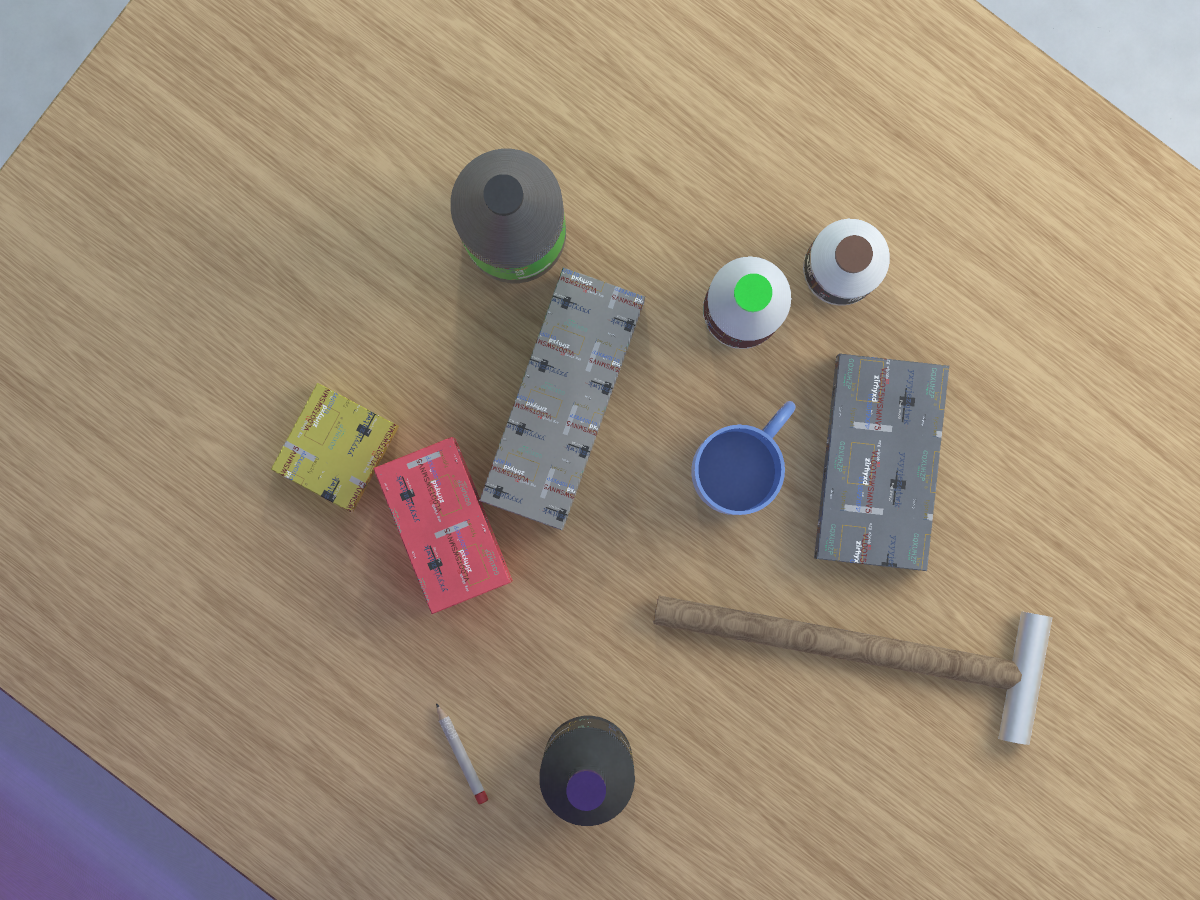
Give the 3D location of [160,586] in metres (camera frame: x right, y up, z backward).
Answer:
(-0.376, -0.117, -2.642)

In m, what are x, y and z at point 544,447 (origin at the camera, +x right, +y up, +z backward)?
(-0.046, 0.002, -2.570)

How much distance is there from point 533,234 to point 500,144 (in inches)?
10.79

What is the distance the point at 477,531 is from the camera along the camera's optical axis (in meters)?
2.570

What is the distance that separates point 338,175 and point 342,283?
0.093 metres

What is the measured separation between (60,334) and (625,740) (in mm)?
596

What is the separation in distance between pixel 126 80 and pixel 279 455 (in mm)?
350

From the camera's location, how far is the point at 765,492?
264.0 cm

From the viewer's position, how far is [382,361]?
8.683 ft

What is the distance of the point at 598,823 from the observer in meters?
2.449

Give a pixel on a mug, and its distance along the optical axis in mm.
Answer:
(741, 466), 2640 mm

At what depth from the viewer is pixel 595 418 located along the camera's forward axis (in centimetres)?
257.0

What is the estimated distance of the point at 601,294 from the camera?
2.573 m

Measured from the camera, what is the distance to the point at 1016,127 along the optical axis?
2.651 metres

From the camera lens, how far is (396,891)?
2636mm
